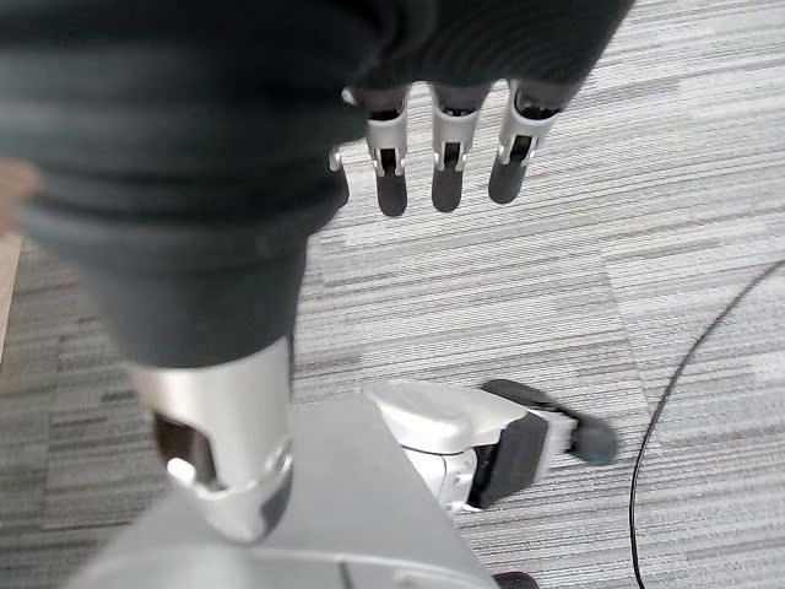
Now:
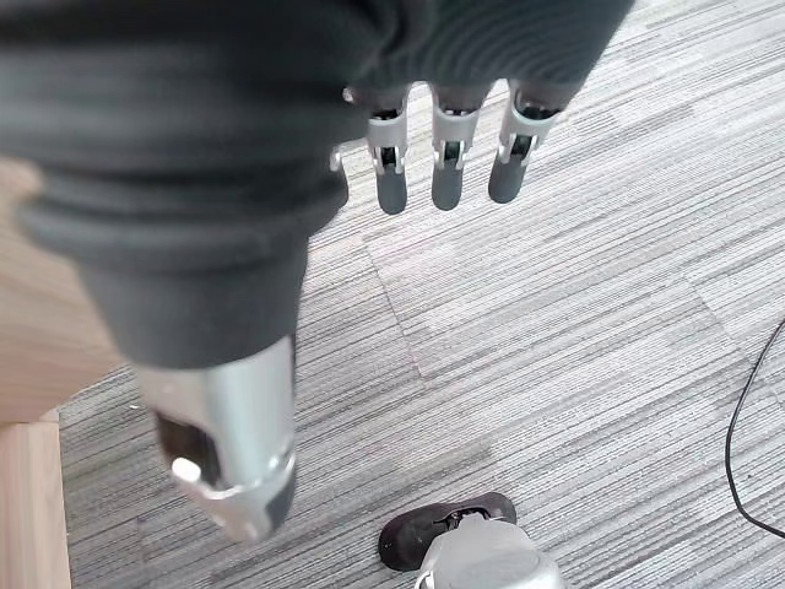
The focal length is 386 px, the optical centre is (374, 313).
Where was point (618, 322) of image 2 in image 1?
[518, 277]
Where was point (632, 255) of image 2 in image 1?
[556, 219]
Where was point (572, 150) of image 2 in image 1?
hidden
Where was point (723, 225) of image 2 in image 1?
[660, 208]
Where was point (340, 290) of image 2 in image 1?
hidden
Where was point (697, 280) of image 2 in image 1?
[610, 256]
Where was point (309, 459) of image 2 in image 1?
hidden
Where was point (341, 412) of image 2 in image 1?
hidden
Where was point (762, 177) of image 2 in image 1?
[724, 169]
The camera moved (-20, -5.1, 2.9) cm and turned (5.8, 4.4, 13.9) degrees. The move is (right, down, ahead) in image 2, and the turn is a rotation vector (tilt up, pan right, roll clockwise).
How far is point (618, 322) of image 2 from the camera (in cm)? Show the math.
Match in image 1: (518, 277)
Lens distortion: small
Corrected for the turn = (518, 277) rotated by (-5.8, -4.4, -13.9) degrees = (477, 287)
Parallax in x = 477 − 618 = -141 px
Pixels from centre = 477 − 374 = 103 px
Depth = (focal length × move right − pixels from centre × move ahead) ÷ parallax = (386 × (-20) − 103 × 2.9) ÷ (-141) = (-7720 − 298.7) ÷ (-141) = -8018.7 ÷ (-141) = 56.9 cm
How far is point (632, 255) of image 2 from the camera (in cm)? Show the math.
Match in image 1: (556, 219)
Lens distortion: small
Corrected for the turn = (556, 219) rotated by (-5.8, -4.4, -13.9) degrees = (496, 226)
Parallax in x = 496 − 632 = -136 px
Pixels from centre = 496 − 374 = 122 px
Depth = (focal length × move right − pixels from centre × move ahead) ÷ parallax = (386 × (-20) − 122 × 2.9) ÷ (-136) = (-7720 − 353.8) ÷ (-136) = -8073.8 ÷ (-136) = 59.4 cm
